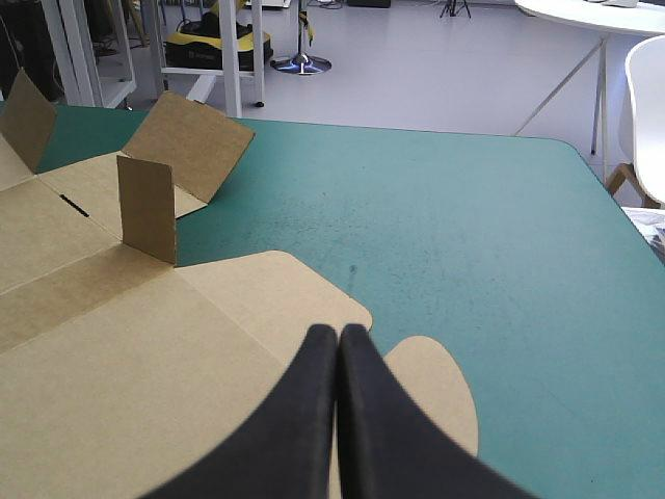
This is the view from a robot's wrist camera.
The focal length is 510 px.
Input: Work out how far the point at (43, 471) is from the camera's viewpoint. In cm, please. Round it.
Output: 30cm
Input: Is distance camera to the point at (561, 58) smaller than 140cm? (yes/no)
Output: No
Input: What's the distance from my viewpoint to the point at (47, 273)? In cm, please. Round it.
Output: 45cm
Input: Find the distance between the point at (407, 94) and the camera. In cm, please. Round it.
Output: 227cm
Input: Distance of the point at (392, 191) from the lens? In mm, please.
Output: 617mm
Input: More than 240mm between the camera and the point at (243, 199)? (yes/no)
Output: Yes
